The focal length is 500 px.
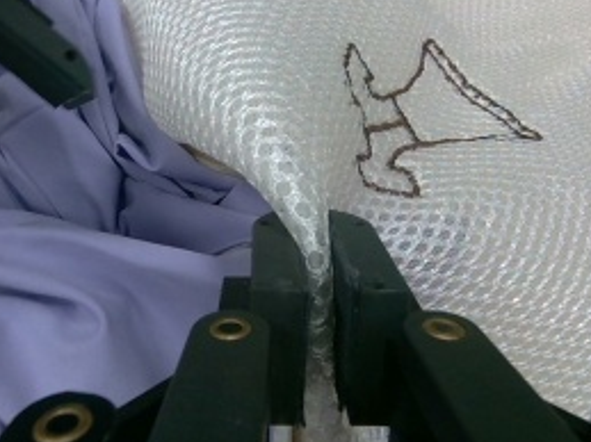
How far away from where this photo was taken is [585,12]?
0.918 ft

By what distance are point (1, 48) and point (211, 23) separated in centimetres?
6.2

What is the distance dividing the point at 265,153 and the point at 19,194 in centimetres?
11.1

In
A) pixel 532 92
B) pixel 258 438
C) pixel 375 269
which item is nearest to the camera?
pixel 258 438

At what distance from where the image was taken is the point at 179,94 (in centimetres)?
11.7

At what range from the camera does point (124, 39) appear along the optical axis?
0.14 m

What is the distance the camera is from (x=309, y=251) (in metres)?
0.09

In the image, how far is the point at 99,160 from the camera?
163mm

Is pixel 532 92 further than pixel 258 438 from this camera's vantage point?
Yes

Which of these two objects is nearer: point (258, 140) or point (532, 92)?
point (258, 140)

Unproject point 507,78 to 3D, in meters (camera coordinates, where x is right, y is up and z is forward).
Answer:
(0.105, 0.071, 0.253)

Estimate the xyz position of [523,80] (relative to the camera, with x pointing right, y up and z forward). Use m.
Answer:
(0.114, 0.070, 0.255)

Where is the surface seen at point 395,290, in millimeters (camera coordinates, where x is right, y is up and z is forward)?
(15, -10, 74)

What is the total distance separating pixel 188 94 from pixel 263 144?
0.03 metres

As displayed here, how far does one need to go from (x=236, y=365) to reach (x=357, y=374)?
2.2 centimetres

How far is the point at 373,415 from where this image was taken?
77 mm

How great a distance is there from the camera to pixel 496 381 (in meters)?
0.06

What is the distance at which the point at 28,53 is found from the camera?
131 millimetres

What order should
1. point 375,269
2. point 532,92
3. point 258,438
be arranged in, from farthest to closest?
point 532,92
point 375,269
point 258,438

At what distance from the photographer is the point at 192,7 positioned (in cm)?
12.2
